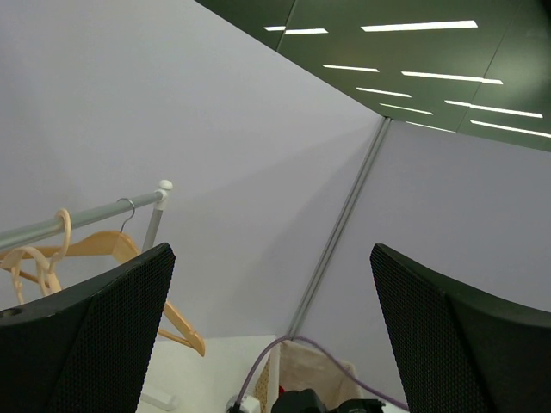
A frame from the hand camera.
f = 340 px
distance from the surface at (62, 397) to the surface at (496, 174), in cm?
107.4 cm

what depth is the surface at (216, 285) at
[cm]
108.4 cm

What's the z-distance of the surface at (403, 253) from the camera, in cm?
108.5 cm

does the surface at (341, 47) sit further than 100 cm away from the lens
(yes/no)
yes

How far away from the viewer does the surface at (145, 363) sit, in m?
0.118 m

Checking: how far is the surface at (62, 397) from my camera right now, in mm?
73 mm

